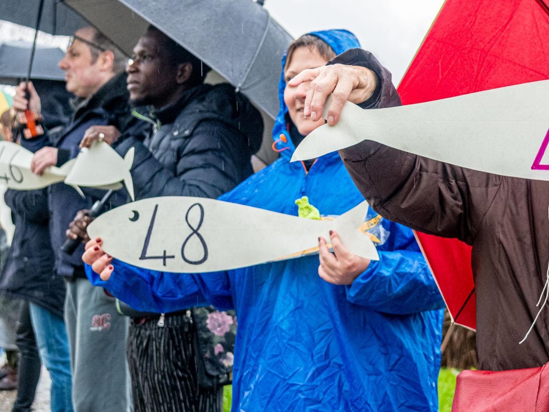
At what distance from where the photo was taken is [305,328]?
2519 millimetres

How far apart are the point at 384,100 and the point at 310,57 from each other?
32.7 inches

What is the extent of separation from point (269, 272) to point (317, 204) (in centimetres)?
24

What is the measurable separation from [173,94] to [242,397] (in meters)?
1.46

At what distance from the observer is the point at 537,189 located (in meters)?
1.92

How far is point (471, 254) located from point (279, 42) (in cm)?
157

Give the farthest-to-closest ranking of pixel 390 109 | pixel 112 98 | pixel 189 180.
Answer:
pixel 112 98 > pixel 189 180 > pixel 390 109

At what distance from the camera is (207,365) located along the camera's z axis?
329 cm

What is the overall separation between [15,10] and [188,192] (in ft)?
8.62

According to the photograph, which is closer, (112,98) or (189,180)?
(189,180)

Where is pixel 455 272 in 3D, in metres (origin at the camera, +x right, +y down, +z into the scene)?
(0.44, 0.16, 2.24)

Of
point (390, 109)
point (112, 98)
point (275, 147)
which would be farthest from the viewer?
point (112, 98)

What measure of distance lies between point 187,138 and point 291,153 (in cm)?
80

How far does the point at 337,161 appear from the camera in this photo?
8.82ft

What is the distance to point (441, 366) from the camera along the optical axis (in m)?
7.50

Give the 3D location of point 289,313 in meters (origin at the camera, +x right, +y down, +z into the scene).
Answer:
(0.04, 0.29, 2.55)

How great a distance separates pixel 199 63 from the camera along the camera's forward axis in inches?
147

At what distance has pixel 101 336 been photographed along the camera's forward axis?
3863 millimetres

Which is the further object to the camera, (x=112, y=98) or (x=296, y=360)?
(x=112, y=98)

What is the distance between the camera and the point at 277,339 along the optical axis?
2.55 metres

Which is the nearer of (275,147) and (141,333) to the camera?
(275,147)

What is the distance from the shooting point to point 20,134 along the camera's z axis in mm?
4434

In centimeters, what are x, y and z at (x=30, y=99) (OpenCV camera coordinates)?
(-112, -49, 442)
